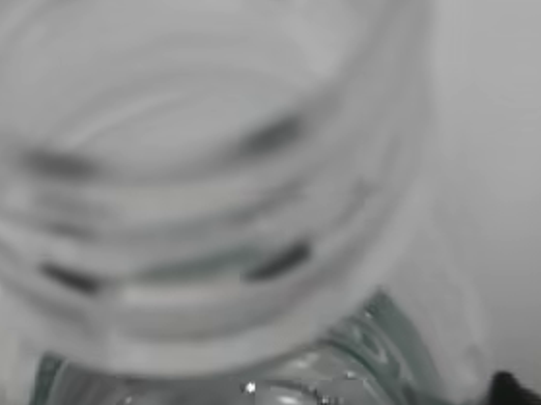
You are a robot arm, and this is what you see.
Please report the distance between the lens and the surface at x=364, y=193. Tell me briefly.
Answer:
Depth: 24.8 cm.
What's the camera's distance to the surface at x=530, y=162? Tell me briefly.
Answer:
Roughly 24.8 cm from the viewpoint.
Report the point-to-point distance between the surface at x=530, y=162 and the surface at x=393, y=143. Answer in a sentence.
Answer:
My estimate is 3.5 cm.
